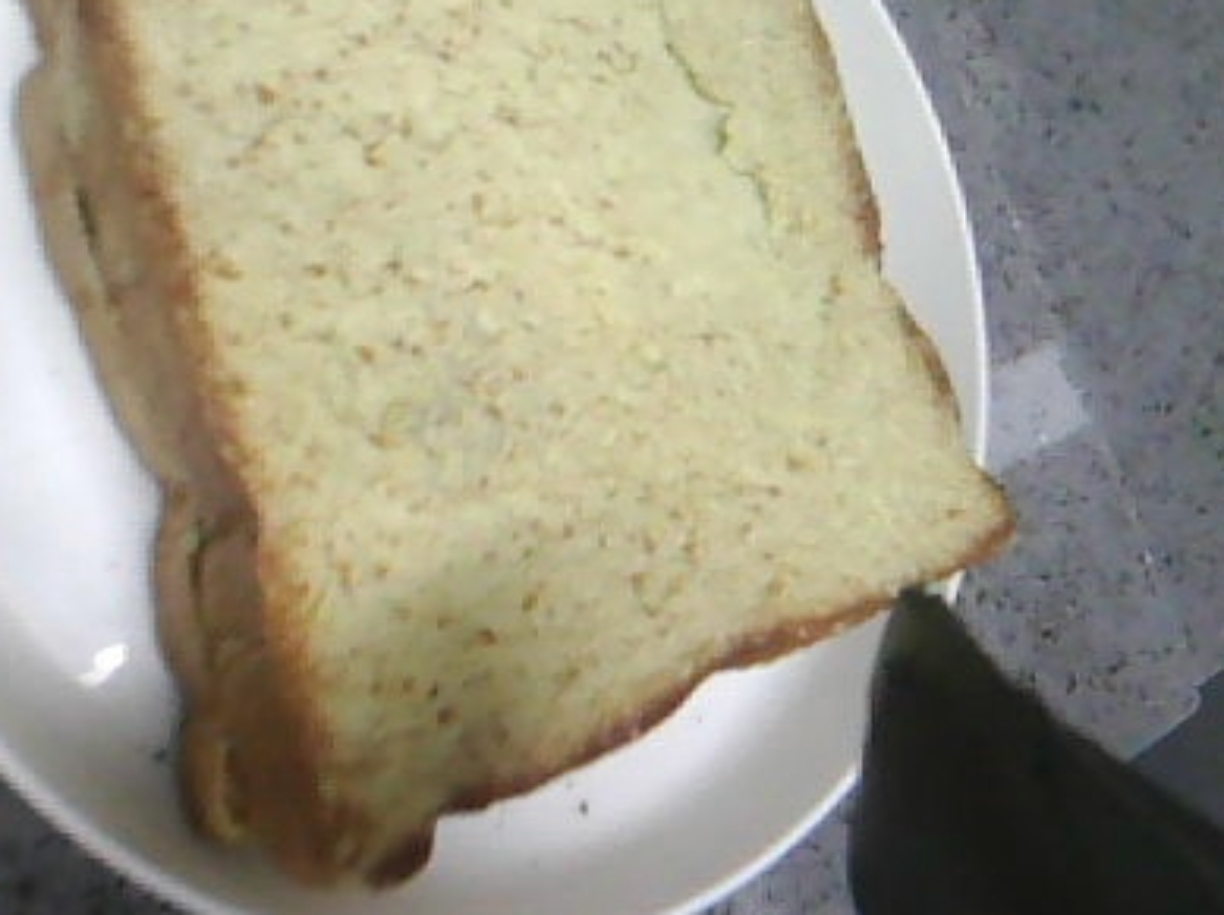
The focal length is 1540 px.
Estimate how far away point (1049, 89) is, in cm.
30.0
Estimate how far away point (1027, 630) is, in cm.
27.0
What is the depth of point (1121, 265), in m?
0.300
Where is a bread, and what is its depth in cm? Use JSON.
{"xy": [451, 180], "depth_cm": 18.2}
